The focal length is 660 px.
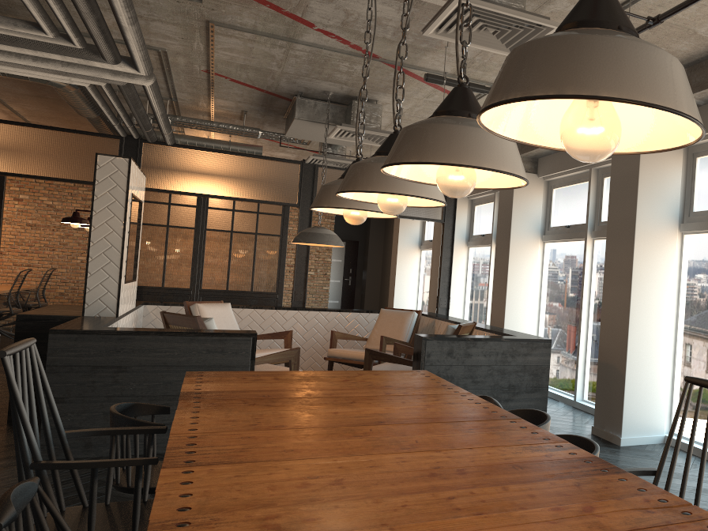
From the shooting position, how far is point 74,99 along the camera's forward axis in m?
7.38

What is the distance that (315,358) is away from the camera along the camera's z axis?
873 cm

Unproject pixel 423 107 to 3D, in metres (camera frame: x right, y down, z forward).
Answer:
(0.71, -1.68, 7.14)

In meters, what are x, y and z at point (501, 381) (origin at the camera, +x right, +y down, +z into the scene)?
(1.20, 0.99, 5.52)

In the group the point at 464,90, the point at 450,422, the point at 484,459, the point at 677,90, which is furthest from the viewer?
the point at 450,422

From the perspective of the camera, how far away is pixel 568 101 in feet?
3.72

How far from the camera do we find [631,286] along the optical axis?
5087mm

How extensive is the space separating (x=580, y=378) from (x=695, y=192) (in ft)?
8.27

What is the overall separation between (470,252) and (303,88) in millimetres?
4480

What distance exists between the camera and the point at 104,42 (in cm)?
511

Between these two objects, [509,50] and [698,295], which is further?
[698,295]

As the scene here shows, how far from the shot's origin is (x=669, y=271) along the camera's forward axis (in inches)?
203

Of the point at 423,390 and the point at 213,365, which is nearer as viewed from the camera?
the point at 423,390

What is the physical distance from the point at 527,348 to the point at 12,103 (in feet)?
24.3

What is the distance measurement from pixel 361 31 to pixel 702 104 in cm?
273

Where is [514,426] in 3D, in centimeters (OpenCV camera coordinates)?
(55, 58, 231)

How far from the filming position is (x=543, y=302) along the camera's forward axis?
7.90 meters

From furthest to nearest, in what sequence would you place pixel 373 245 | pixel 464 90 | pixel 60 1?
pixel 373 245
pixel 60 1
pixel 464 90

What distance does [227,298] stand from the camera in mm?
10341

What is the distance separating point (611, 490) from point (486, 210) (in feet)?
28.9

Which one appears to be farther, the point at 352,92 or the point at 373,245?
the point at 373,245

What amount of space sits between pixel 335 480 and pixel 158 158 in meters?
7.96

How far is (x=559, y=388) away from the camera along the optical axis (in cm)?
731
